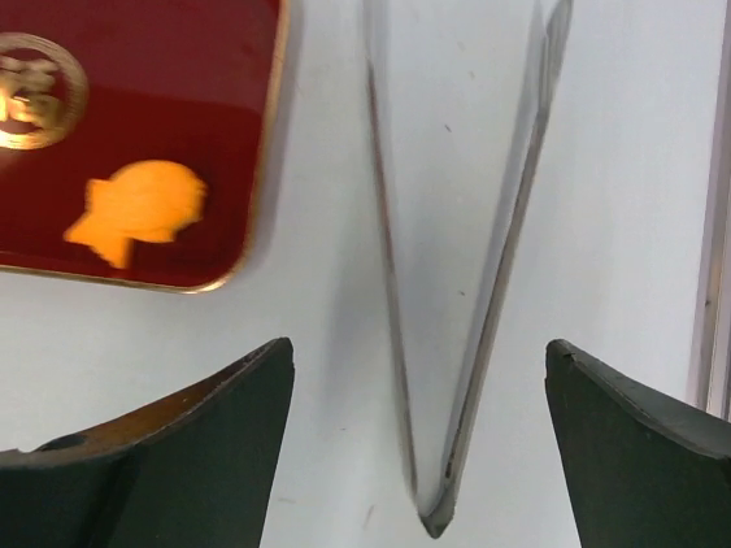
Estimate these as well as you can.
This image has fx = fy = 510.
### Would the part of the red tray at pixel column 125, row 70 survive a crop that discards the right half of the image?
Yes.

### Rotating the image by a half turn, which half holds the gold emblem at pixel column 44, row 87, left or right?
Right.

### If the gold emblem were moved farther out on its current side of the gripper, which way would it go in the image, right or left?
Left.

